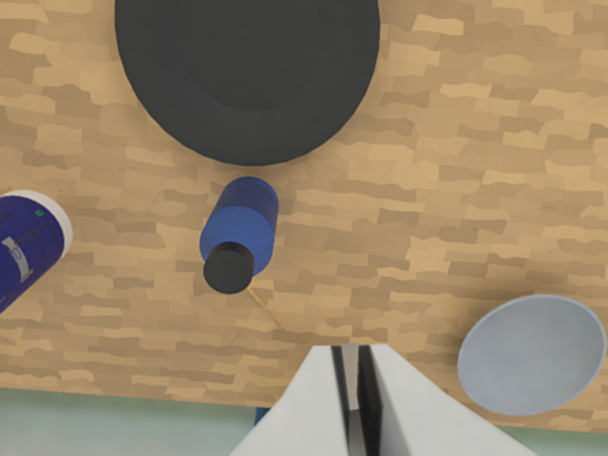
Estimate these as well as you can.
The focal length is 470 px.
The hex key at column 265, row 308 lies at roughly 43.4 centimeters from the camera.
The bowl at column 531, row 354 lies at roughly 45.2 centimeters from the camera.
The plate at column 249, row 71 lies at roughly 35.4 centimeters from the camera.
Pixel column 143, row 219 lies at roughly 40.3 centimeters from the camera.
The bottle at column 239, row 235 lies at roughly 29.7 centimeters from the camera.
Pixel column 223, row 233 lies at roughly 29.8 centimeters from the camera.
